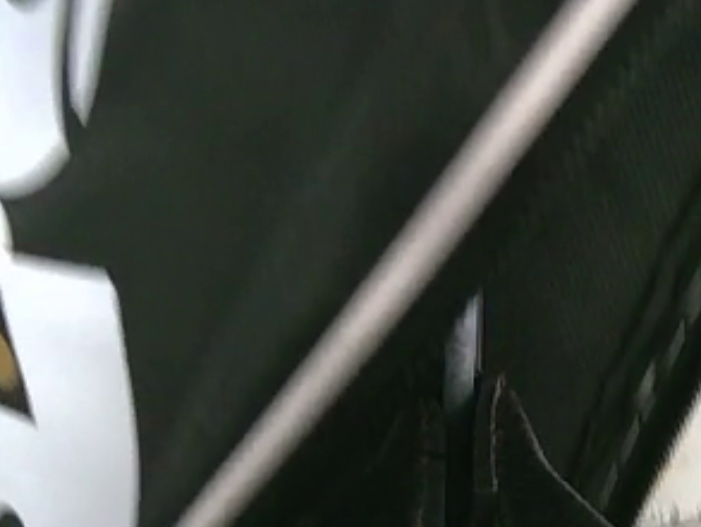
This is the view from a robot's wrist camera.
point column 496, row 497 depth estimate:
3.8 inches
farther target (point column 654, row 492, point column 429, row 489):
Point column 654, row 492
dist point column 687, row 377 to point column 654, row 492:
1.0 inches
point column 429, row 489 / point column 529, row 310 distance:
3.2 inches
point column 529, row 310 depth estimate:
6.8 inches
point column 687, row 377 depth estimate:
7.1 inches
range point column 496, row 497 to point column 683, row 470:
4.1 inches
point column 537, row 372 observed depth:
7.0 inches
